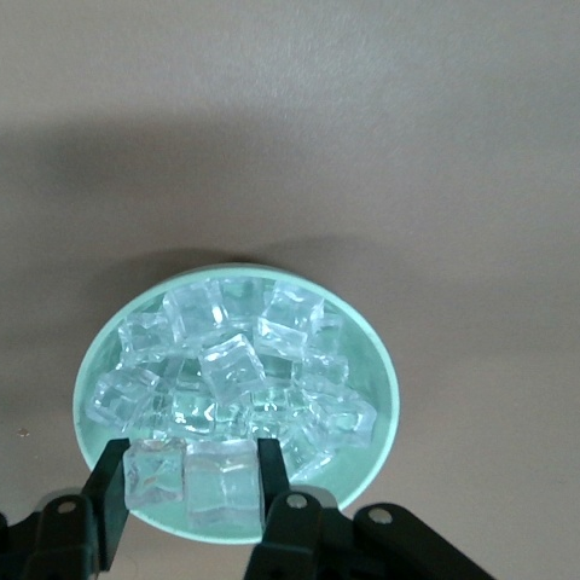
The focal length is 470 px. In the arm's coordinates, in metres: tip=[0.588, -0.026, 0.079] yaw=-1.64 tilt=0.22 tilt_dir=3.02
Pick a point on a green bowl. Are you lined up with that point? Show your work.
Green bowl: at (380, 399)
Going straight down, the gripper lands at: (193, 462)
Offset right in the picture ≈ 0.076 m
Offset up in the picture ≈ 0.004 m
Picture right, in the arm's axes = (cos(yaw), sin(yaw)) = (cos(-1.64), sin(-1.64)) = (-0.069, -0.998)
Picture up, in the arm's axes = (-sin(yaw), cos(yaw)) = (0.998, -0.069)
Move = offset right * picture right + offset up * picture up = 0.076 * (-0.069, -0.998) + 0.004 * (0.998, -0.069) = (-0.001, -0.076) m
Target = tip + move = (0.588, -0.026) + (-0.001, -0.076) = (0.587, -0.102) m
Distance to move = sqrt((-0.001)^2 + (-0.076)^2) = 0.076 m
Lined up (within 0.02 m)? 0.076 >= 0.02, so no
